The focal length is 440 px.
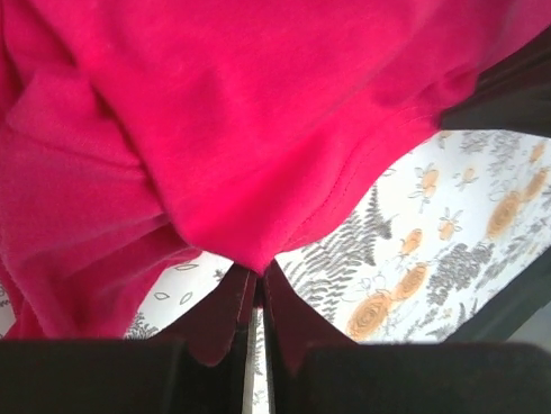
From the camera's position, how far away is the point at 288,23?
0.129 metres

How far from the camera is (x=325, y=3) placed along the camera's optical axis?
133 mm

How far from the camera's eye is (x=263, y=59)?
12.9 centimetres

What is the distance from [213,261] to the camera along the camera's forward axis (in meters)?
0.188

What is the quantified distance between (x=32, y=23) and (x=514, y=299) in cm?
50.2

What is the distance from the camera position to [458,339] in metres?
0.418

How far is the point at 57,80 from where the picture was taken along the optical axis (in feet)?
0.336

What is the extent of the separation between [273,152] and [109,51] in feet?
0.176

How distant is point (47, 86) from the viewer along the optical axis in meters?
0.101

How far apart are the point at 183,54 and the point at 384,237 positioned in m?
0.178

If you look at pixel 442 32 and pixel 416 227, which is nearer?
pixel 442 32

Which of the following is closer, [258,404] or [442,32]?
[258,404]

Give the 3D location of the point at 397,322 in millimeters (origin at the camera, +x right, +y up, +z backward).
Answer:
(89, -84, -322)

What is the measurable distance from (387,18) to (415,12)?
0.038ft

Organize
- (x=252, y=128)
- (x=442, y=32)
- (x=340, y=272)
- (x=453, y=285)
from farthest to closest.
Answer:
(x=453, y=285), (x=340, y=272), (x=442, y=32), (x=252, y=128)

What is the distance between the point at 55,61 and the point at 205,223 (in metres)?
0.058

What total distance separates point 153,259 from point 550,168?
351mm

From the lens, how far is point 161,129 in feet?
0.383

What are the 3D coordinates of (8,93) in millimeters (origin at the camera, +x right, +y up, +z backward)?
(-66, 28, -106)

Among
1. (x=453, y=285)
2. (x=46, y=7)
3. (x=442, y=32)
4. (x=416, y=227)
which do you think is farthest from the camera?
(x=453, y=285)

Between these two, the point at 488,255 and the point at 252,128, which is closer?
the point at 252,128

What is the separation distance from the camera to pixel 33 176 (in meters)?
0.106

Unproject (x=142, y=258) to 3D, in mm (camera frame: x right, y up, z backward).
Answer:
(-42, -16, -137)
